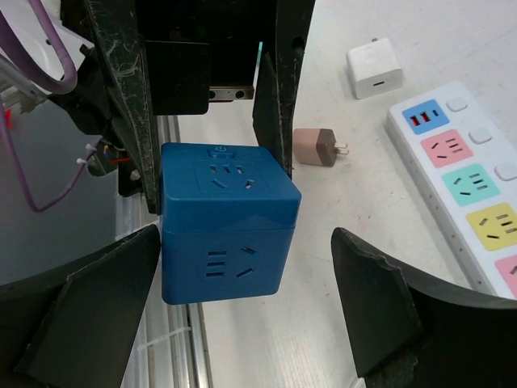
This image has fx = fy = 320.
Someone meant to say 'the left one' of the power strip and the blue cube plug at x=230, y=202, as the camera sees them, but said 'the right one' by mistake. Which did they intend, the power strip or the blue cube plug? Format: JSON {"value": "the blue cube plug"}
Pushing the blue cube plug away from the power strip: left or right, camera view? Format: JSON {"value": "left"}
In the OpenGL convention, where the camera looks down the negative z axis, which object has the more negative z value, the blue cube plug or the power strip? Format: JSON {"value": "the power strip"}
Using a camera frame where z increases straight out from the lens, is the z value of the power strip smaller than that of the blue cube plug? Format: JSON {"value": "no"}
